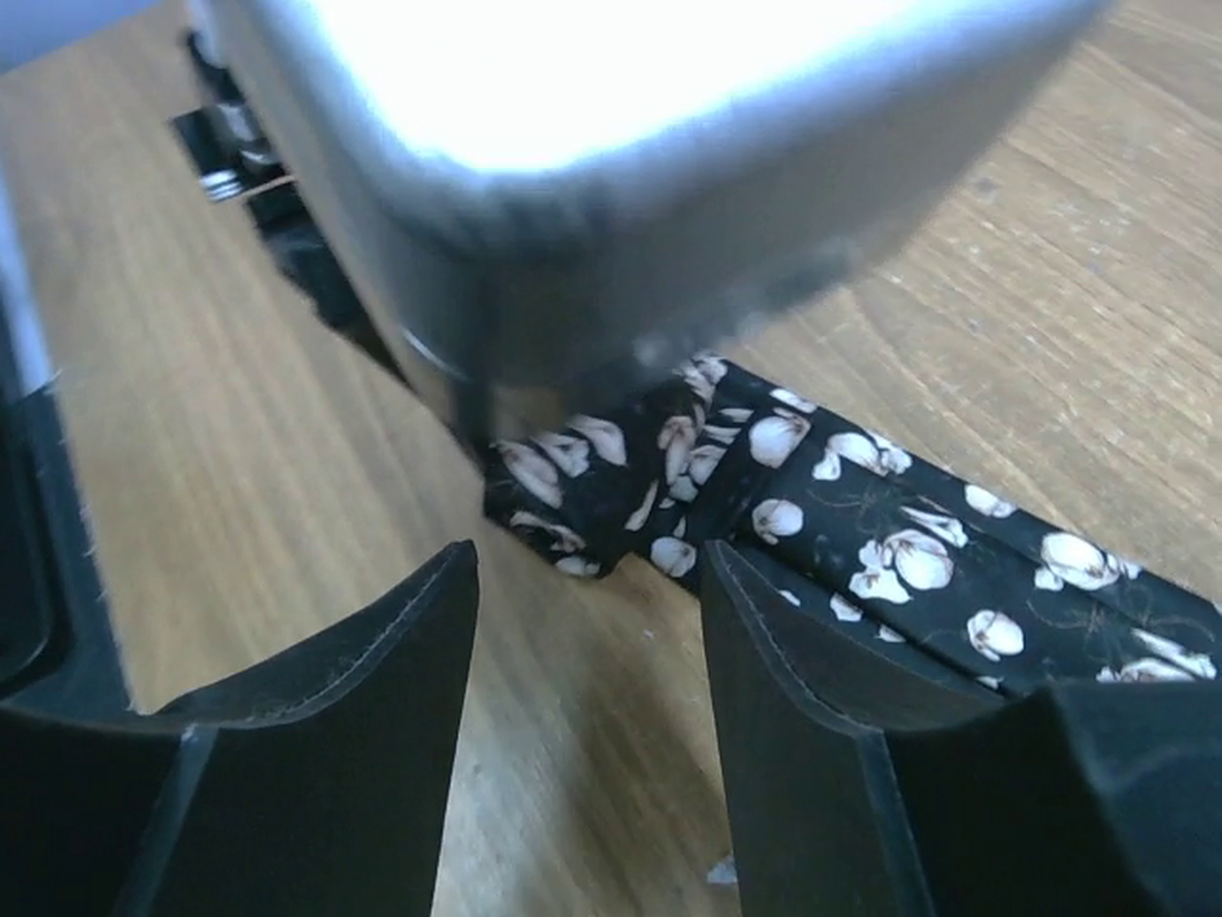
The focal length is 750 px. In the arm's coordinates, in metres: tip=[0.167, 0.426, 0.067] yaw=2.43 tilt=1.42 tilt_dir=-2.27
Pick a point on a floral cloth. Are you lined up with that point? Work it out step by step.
Floral cloth: at (905, 554)
Going straight down, the gripper lands at: (619, 642)
Gap right in the picture ≈ 0.073 m
Gap up in the picture ≈ 0.014 m
Picture right, in the arm's axes = (cos(yaw), sin(yaw)) = (cos(2.43), sin(2.43)) = (-0.757, 0.653)
Picture up, in the arm's axes = (-sin(yaw), cos(yaw)) = (-0.653, -0.757)
Move = gap right · picture right + gap up · picture up = 0.073 · (-0.757, 0.653) + 0.014 · (-0.653, -0.757) = (-0.064, 0.037) m
New position = tip + move = (0.167, 0.426) + (-0.064, 0.037) = (0.103, 0.463) m
Distance to move = √((-0.064)² + 0.037²) = 0.074 m
Lined up (within 0.02 m)? 0.074 ≥ 0.02, so no
